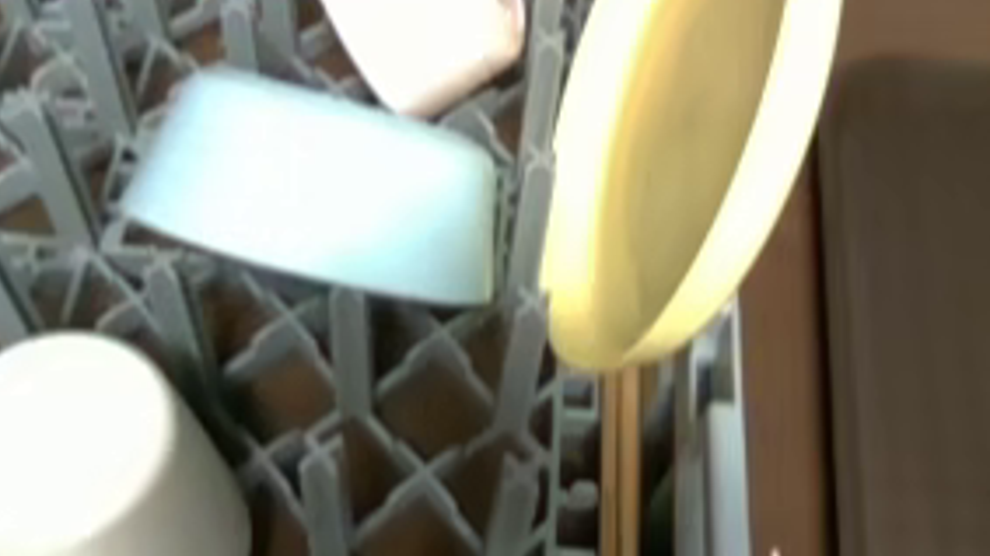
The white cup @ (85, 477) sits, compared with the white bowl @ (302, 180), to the left in the photo.
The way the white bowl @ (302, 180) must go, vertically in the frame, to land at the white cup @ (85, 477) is down.
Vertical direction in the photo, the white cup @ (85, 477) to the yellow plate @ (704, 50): up.
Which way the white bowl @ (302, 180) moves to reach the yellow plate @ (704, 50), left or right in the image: right.
